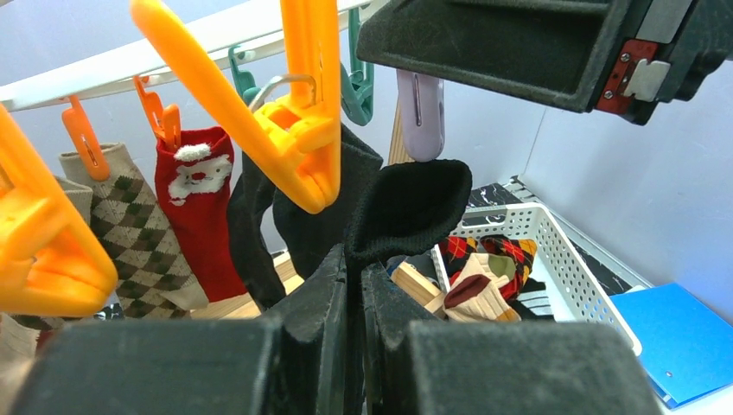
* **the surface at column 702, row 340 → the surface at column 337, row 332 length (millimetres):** 722
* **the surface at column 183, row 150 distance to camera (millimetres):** 315
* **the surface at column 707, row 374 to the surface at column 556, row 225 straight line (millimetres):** 272
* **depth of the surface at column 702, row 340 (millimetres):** 552
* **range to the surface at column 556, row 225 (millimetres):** 622
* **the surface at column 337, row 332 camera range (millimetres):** 76
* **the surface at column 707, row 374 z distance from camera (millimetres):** 502
